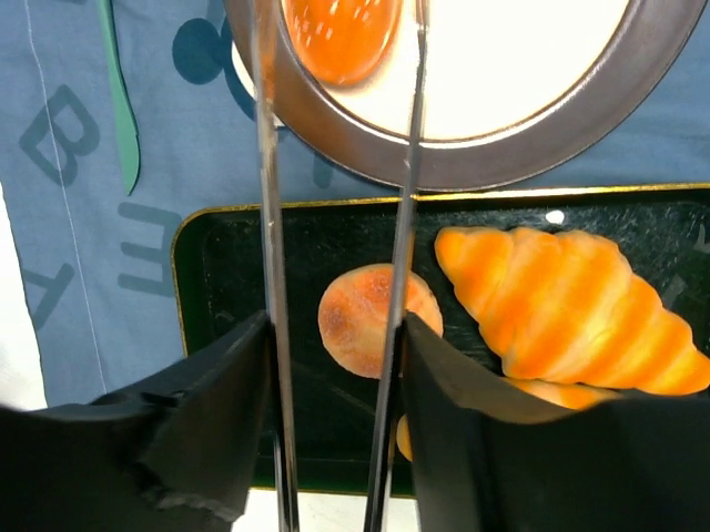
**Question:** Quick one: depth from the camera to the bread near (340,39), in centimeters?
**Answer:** 20 centimeters

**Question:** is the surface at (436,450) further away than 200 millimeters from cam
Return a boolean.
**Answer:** False

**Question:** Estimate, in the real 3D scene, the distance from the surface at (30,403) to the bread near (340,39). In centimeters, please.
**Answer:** 34 centimeters

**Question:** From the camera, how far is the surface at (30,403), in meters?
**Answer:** 0.32 meters

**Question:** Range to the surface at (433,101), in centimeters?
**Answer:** 23 centimeters

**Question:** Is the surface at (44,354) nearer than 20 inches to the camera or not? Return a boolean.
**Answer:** True

